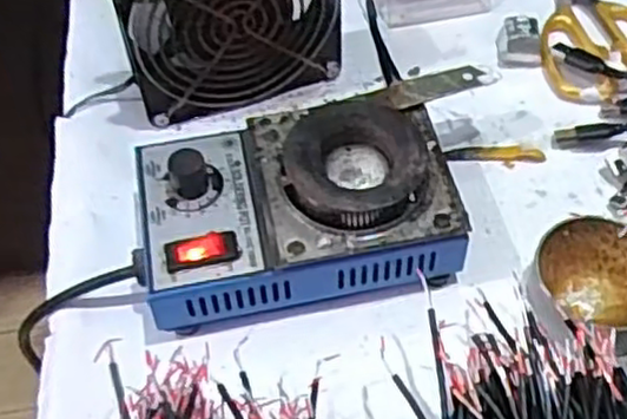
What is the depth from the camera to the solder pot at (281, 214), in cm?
41.0
